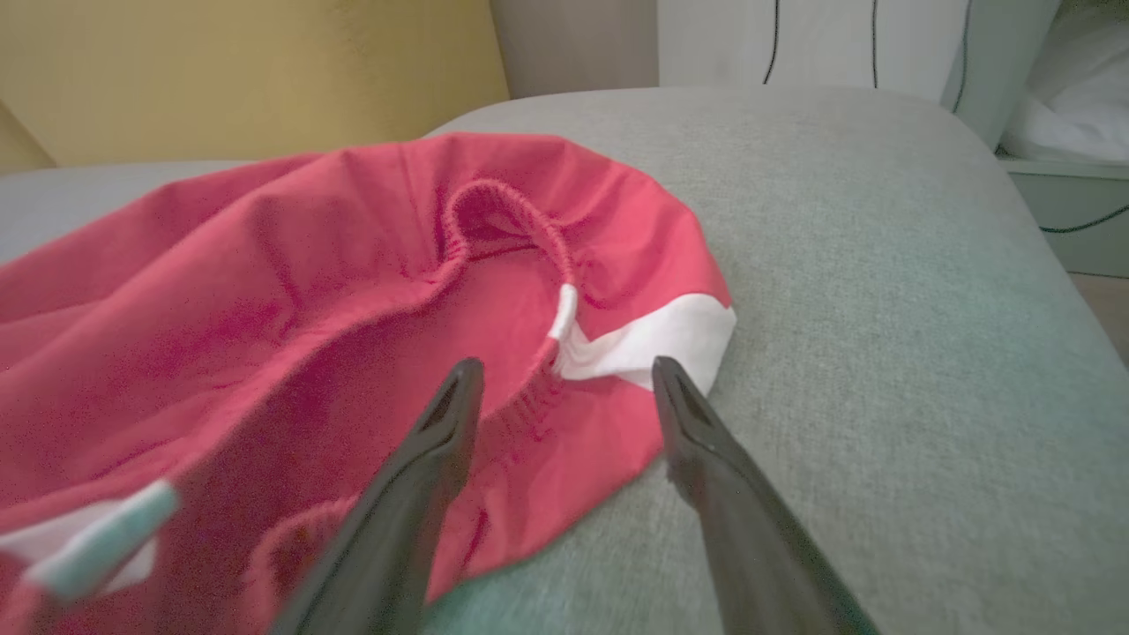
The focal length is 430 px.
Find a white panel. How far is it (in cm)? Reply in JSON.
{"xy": [653, 339], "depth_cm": 12.8}
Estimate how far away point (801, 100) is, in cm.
32.0
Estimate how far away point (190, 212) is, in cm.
14.2
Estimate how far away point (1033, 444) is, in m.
0.121
